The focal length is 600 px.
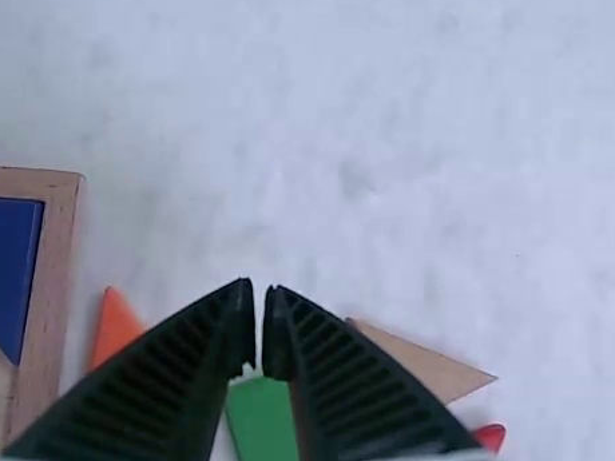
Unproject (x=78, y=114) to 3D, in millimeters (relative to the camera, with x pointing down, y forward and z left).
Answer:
(-36, 185, 72)

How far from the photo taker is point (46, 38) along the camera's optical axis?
0.615ft

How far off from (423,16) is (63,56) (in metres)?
0.118

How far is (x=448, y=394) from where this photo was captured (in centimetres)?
18.2

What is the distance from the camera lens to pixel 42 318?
16.9cm

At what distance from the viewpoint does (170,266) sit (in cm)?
18.2

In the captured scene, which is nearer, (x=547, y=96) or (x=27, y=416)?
(x=27, y=416)

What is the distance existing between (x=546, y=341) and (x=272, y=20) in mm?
134

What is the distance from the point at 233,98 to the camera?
7.52 inches

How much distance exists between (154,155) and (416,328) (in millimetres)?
97

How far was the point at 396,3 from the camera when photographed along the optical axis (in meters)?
0.201

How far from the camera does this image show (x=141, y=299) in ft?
0.592

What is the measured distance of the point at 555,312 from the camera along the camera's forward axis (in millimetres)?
193

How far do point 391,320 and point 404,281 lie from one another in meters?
0.013

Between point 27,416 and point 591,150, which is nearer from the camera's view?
point 27,416

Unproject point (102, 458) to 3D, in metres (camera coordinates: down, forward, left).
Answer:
(0.030, 0.081, 0.027)

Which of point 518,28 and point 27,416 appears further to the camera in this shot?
point 518,28

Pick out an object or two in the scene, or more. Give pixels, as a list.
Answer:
- tan triangle (425, 368)
